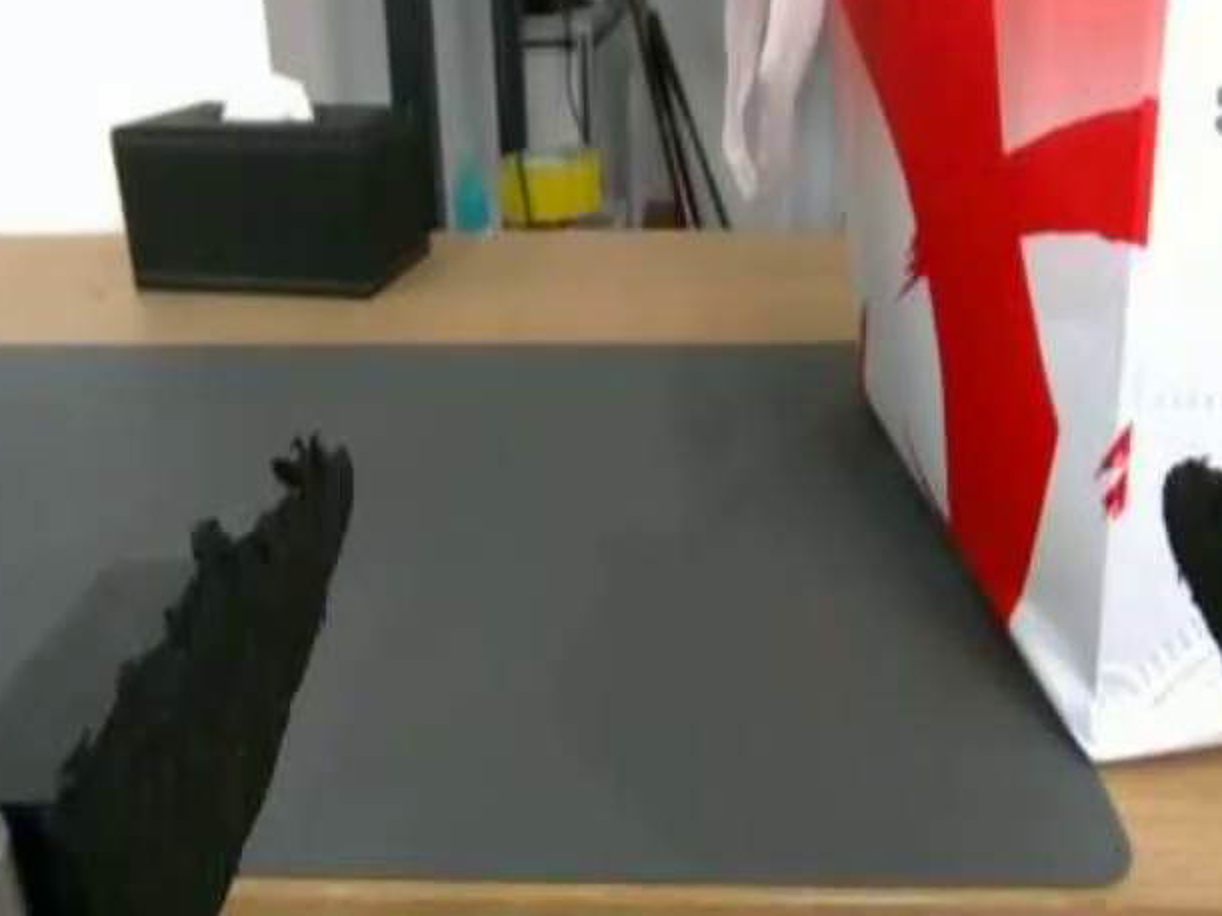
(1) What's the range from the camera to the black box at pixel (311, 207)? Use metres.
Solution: 0.720 m
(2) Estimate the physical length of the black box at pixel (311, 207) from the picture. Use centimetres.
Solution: 23.5 cm
